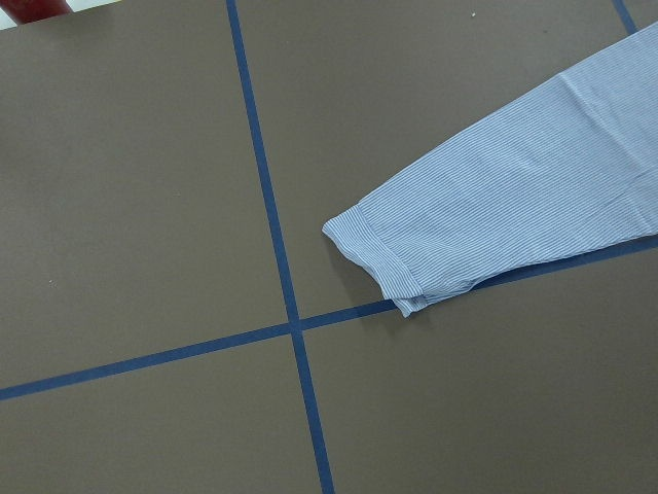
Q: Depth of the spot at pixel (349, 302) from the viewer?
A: around 43.2 cm
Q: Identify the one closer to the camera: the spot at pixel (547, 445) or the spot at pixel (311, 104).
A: the spot at pixel (547, 445)
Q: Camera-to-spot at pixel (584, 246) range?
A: around 43.2 cm
